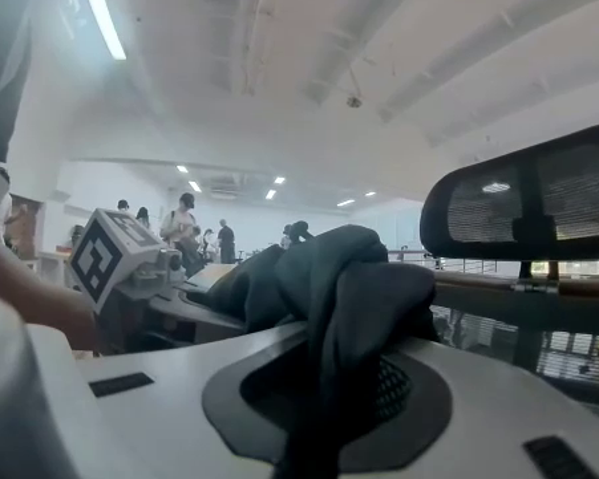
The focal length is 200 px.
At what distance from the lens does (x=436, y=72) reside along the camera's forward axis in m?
2.060

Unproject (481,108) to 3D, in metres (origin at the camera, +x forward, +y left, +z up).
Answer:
(2.289, -3.252, 2.421)

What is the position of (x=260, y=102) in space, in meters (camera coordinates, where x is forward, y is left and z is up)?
(2.972, 0.721, 2.264)

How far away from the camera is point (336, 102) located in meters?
3.079

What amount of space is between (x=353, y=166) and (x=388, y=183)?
0.917 meters

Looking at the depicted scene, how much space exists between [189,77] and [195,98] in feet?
1.149

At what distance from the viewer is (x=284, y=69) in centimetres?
244.1

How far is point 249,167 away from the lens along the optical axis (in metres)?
3.095

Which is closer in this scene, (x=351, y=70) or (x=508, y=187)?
(x=508, y=187)

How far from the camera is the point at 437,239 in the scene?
30.5 cm

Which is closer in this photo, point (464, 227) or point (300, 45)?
point (464, 227)

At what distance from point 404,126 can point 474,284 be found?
4754 millimetres

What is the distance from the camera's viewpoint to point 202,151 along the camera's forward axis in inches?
111.68

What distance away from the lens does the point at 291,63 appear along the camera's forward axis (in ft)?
7.585

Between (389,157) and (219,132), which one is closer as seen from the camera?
(219,132)

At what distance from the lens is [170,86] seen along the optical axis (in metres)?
2.502

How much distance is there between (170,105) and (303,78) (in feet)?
6.985
